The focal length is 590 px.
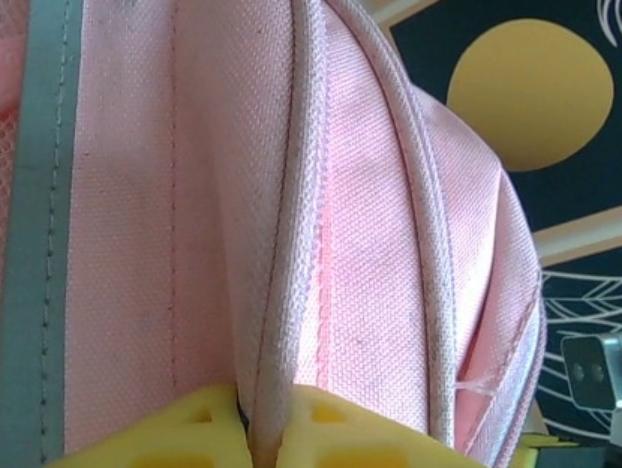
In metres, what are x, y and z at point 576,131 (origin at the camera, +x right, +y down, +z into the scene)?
(0.300, -0.118, 0.701)

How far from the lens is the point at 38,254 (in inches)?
4.42

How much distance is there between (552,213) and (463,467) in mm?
707

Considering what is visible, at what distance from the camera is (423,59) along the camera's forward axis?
0.764 metres

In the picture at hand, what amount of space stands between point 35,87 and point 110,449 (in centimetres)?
8.2

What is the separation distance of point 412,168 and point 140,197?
60 mm

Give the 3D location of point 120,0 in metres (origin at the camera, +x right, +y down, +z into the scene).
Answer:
(-0.043, -0.052, 0.127)

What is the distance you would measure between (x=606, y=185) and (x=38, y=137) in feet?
2.282

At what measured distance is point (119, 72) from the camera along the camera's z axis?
124 millimetres

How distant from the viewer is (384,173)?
0.133 metres

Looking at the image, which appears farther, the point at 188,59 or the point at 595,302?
the point at 595,302

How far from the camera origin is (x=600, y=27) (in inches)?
26.58

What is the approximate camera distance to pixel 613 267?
0.704 meters

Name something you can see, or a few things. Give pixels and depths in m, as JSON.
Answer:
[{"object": "grey strip", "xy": [41, 212], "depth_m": 0.114}]

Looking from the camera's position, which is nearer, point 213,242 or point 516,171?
point 213,242

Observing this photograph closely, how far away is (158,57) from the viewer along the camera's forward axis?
12.5 centimetres

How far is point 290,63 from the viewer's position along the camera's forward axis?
10.6 cm

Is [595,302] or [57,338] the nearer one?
[57,338]
